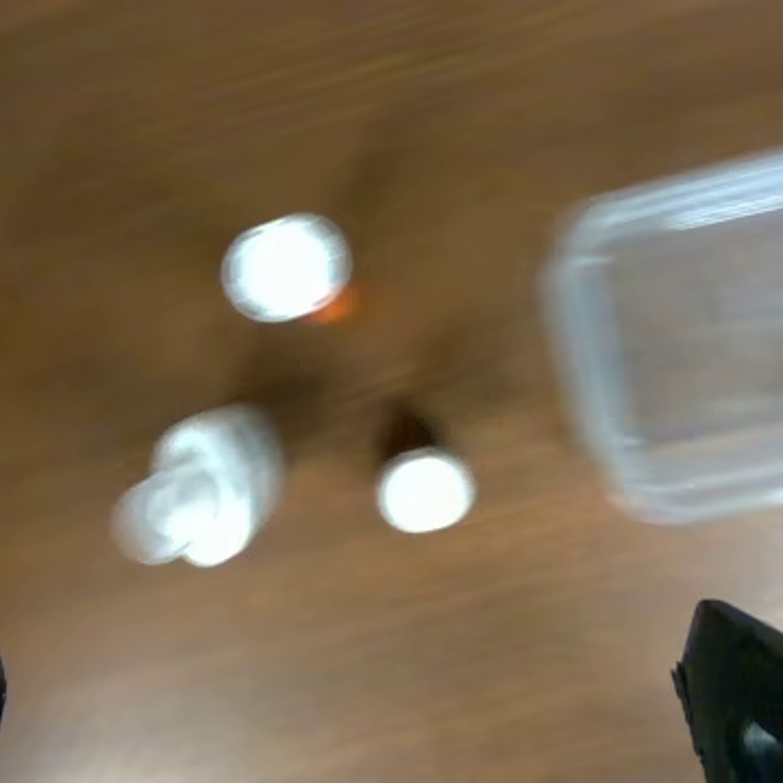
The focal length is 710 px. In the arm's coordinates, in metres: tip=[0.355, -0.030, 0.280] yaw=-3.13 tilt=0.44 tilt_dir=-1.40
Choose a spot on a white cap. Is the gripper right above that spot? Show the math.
White cap: at (425, 496)
Where the gripper would land: (388, 443)
Offset right in the image ≈ 0.017 m
Offset up in the image ≈ -0.010 m
Image right, in the arm's axes = (cos(yaw), sin(yaw)) = (cos(-3.13), sin(-3.13)) = (-1.000, -0.012)
Image up, in the arm's axes = (-sin(yaw), cos(yaw)) = (0.012, -1.000)
Move = offset right · image right + offset up · image up = 0.017 · (-1.000, -0.012) + (-0.010) · (0.012, -1.000) = (-0.017, 0.010) m
Goal = tip + move = (0.355, -0.030) + (-0.017, 0.010) = (0.338, -0.020) m
Length of the move = √((-0.017)² + 0.010²) = 0.01972 m
Lined up (within 0.02 m)? 0.01972 < 0.02, so yes
